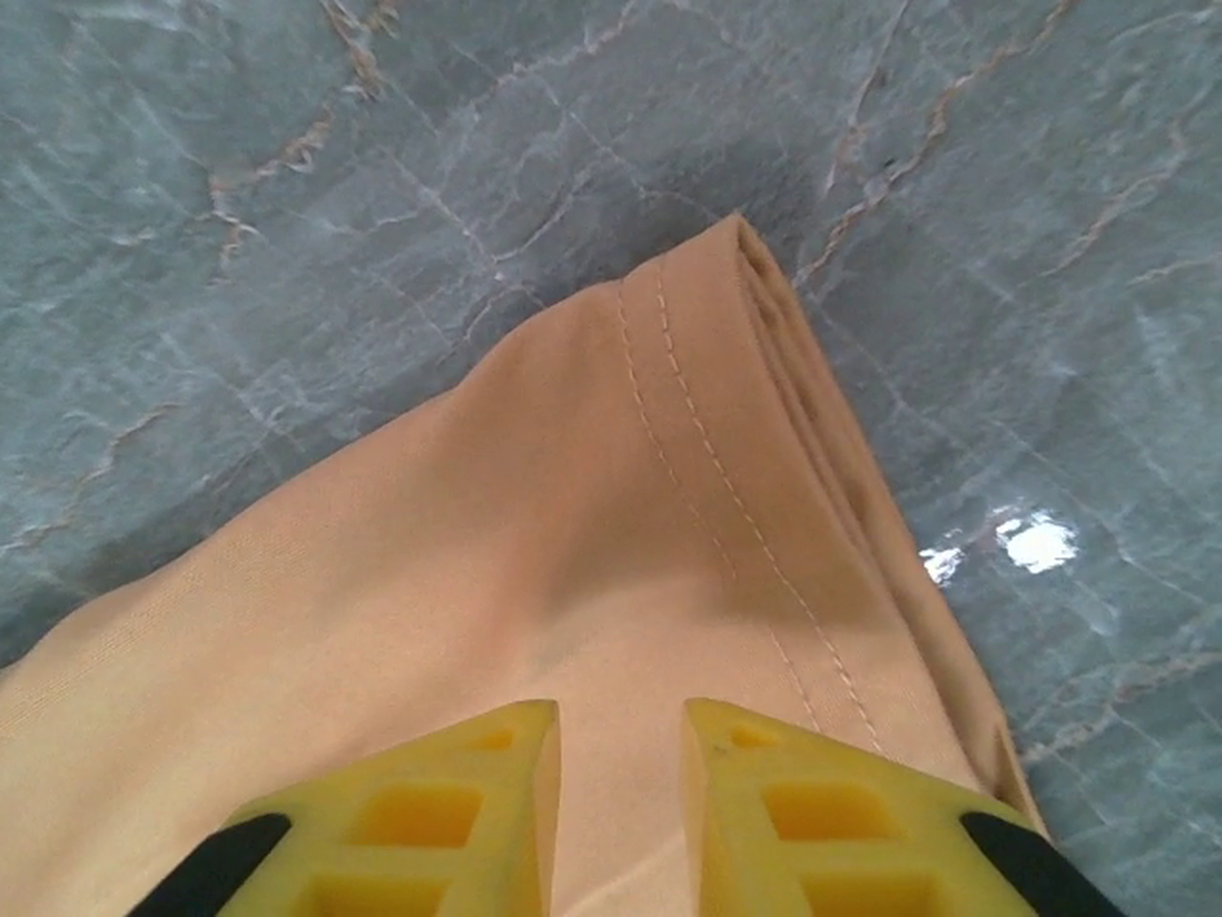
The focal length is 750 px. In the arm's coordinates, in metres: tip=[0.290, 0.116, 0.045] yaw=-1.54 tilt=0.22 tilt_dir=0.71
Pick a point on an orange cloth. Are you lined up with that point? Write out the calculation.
Orange cloth: at (642, 516)
Going straight down, the gripper lands at: (644, 628)
Error right in the image: about 0.000 m
Error up in the image: about 0.020 m
Image right, in the arm's axes = (cos(yaw), sin(yaw)) = (cos(-1.54), sin(-1.54)) = (0.031, -1.000)
Image up, in the arm's axes = (-sin(yaw), cos(yaw)) = (1.000, 0.031)
Move = error right * image right + error up * image up = 0.000 * (0.031, -1.000) + 0.020 * (1.000, 0.031) = (0.020, 0.001) m
New position = tip + move = (0.290, 0.116) + (0.020, 0.001) = (0.310, 0.117) m
Distance to move = sqrt(0.020^2 + 0.001^2) = 0.02002 m
Lined up (within 0.02 m)? 0.02002 >= 0.02, so no
